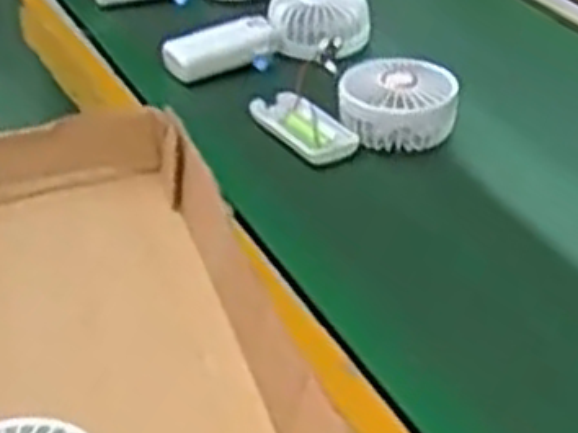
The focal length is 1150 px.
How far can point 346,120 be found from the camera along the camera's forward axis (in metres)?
0.864

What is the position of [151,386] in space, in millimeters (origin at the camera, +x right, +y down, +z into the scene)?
(-74, 92, 631)

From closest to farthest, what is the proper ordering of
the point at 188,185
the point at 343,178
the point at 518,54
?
the point at 188,185
the point at 343,178
the point at 518,54

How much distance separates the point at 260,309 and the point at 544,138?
1.123ft

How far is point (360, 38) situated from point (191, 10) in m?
0.202

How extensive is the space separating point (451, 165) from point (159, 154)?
0.735 ft

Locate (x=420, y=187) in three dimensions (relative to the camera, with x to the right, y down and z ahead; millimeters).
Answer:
(96, -21, 836)

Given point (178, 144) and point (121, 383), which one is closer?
point (121, 383)

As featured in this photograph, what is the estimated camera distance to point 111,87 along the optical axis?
933mm

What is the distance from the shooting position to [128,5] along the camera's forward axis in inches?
43.68

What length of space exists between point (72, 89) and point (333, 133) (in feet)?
0.732

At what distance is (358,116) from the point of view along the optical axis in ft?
2.806

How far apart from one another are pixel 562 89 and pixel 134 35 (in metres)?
0.421

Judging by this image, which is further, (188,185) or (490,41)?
(490,41)

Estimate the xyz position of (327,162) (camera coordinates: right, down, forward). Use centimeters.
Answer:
(2.8, -3.9, 84.0)

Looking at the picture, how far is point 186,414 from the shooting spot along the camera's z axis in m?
0.607

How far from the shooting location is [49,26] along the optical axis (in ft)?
3.219

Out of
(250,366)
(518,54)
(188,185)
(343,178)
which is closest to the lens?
(250,366)

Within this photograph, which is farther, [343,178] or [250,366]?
[343,178]

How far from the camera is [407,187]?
0.833 metres

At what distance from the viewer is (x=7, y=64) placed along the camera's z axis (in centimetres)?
103.8

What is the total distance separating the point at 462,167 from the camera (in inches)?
33.68

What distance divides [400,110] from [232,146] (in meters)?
0.126
